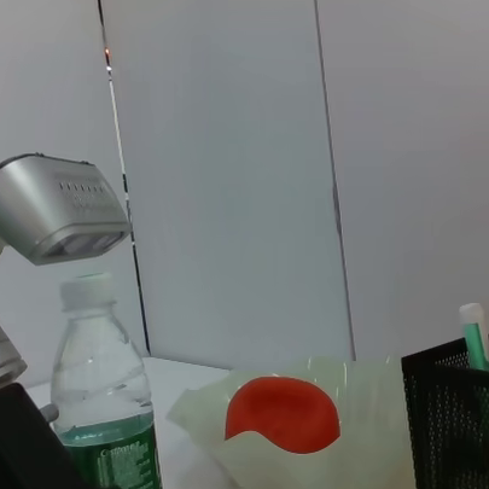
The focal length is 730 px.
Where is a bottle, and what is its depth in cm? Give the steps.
Location: (105, 424)
Edges: (58, 417), (152, 406)
Span in the image = √((152 − 58)² + (417 − 406)²) = 95 px
Physical span ≈ 5.5 cm
Depth = focal length × physical span ÷ span in the image = 730 × 5.5 ÷ 95 = 42.3 cm
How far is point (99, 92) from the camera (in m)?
1.000
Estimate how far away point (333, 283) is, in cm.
74.9
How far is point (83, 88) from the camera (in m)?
0.987
